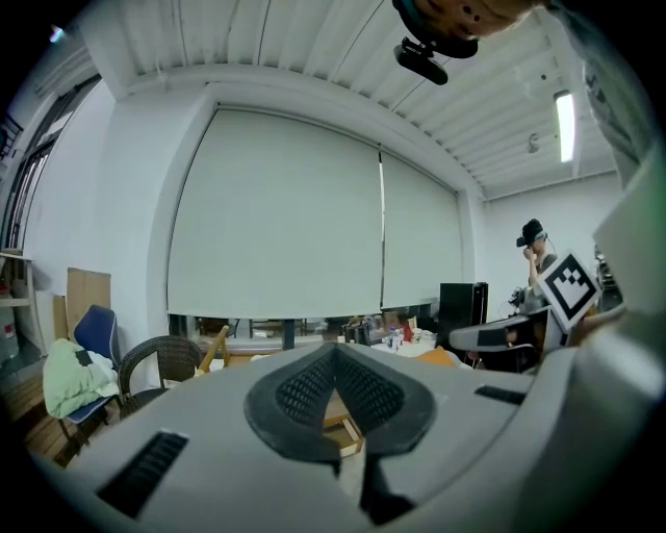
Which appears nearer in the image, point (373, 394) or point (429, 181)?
point (373, 394)

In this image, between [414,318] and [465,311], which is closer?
[465,311]

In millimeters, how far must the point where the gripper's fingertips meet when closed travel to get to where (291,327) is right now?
1179

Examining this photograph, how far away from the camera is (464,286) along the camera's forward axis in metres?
1.30

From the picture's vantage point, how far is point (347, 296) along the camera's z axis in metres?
1.32

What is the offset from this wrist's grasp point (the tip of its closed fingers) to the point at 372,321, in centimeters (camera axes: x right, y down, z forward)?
(48.1, 63.0, 177.4)

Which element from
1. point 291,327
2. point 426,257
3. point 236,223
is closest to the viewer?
point 236,223

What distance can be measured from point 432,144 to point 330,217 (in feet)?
6.45

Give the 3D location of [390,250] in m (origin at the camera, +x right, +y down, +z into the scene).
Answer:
(0.591, -0.166, 1.552)

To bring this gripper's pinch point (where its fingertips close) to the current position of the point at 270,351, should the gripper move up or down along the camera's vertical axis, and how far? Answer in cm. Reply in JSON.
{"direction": "down", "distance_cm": 65.2}

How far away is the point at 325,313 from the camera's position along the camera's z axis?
123.1 centimetres

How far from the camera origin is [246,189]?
1033mm

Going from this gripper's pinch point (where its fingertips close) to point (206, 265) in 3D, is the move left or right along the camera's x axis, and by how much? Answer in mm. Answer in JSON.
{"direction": "left", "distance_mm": 869}

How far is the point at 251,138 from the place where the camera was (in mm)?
1044

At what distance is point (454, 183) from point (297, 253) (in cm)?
290.0

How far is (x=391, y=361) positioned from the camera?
0.08m

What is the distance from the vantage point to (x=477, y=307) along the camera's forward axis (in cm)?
131.9

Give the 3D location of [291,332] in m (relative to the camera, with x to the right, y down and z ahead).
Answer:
(-0.320, 0.517, 1.160)

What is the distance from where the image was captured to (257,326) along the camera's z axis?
4.863 ft

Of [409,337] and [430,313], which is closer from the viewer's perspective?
[409,337]

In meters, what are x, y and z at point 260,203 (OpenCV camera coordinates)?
(-0.541, -0.474, 1.076)

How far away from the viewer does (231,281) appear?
97.5 centimetres

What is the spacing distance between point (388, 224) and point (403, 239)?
254 mm

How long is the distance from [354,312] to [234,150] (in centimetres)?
171.2

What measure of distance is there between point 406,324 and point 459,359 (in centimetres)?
67.7

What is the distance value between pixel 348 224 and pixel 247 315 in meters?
1.09

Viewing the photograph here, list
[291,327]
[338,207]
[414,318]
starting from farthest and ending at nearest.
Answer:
[414,318]
[338,207]
[291,327]
